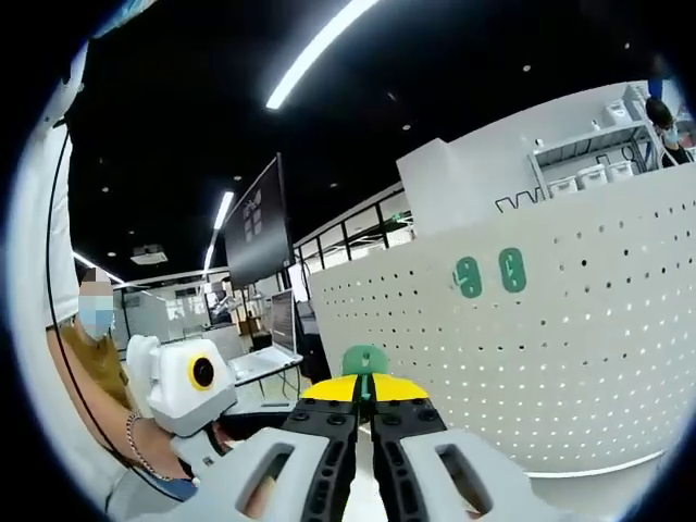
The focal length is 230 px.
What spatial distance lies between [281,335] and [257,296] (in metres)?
3.774

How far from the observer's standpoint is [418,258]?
0.913ft

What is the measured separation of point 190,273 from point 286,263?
5703 mm

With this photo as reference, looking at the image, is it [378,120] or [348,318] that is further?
[378,120]

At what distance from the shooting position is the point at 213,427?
0.124 meters

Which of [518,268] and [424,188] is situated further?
[424,188]

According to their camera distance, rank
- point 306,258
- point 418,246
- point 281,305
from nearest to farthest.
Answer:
1. point 418,246
2. point 281,305
3. point 306,258

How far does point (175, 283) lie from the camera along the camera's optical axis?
4376 millimetres

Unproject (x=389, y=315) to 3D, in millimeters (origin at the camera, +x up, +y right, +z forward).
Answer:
(-71, 43, 327)

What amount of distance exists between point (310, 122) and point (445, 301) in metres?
2.565

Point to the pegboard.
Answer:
(576, 370)

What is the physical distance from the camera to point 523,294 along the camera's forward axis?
188 mm

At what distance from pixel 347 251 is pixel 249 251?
13.181 feet

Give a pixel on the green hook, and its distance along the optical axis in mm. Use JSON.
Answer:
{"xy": [364, 358], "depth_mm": 126}

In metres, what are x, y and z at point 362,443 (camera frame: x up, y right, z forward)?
(-0.370, 0.005, 0.380)

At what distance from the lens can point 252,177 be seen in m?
2.687

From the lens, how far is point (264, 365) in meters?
0.720

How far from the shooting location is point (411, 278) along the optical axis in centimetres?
29.0

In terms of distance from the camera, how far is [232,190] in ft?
8.799

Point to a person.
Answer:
[92,359]

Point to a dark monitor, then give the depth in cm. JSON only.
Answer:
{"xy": [252, 223], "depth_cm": 76.6}
